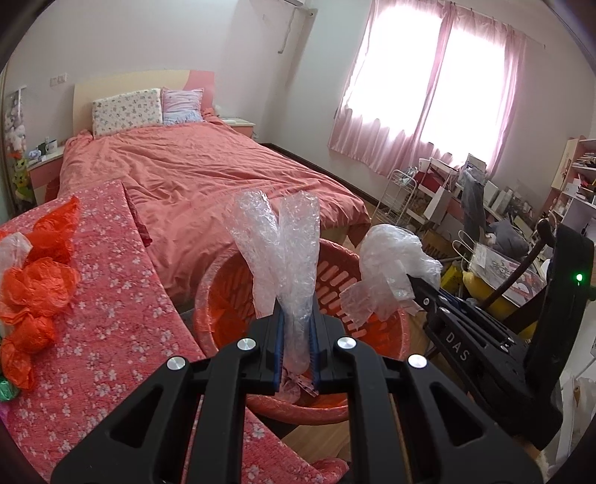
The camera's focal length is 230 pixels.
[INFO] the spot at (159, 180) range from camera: 0.873 m
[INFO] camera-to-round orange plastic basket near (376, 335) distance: 0.319 m
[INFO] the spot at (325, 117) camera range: 2.442 m
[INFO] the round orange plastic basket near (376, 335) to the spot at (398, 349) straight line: 0.069 m
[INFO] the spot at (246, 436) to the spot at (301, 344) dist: 0.114 m
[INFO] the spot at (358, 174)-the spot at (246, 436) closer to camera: The spot at (246, 436)
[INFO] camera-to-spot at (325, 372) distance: 0.066 m
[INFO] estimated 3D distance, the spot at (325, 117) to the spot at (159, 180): 2.209 m
